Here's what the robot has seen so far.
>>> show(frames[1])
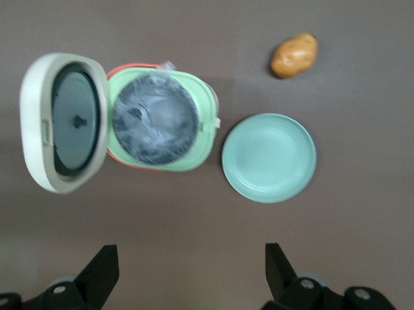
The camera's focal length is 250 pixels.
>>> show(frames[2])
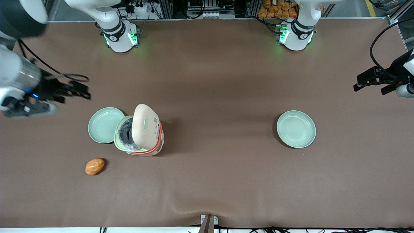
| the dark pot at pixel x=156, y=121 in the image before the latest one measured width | 14 centimetres |
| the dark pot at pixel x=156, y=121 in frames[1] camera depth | 38 centimetres |
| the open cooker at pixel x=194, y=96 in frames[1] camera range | 37 centimetres |
